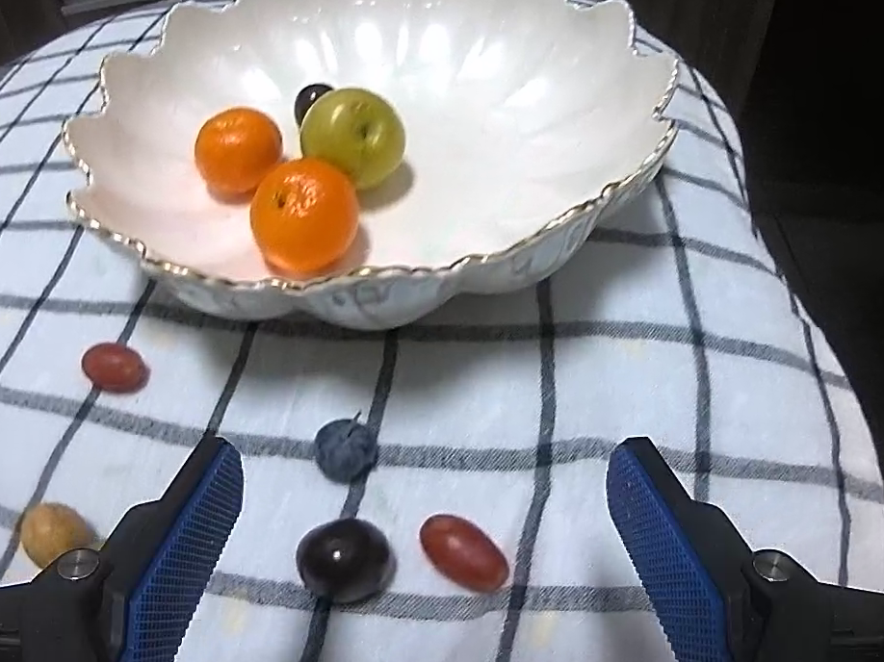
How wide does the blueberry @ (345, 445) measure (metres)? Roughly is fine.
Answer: 0.02 metres
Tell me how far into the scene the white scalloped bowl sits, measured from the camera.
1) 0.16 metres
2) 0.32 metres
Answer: 2)
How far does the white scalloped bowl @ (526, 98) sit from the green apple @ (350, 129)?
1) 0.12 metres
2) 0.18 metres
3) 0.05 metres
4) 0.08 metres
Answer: 1)
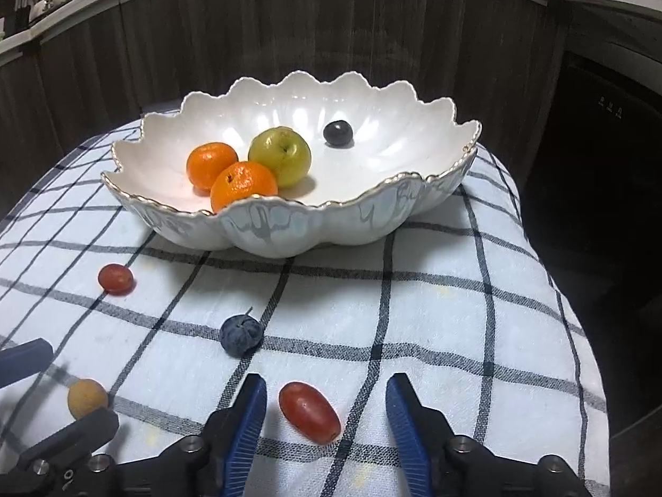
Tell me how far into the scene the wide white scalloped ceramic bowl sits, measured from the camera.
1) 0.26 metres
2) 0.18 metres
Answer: 1)
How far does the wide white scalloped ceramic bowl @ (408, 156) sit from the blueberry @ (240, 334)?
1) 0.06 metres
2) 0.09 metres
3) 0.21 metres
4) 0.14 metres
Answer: 3)
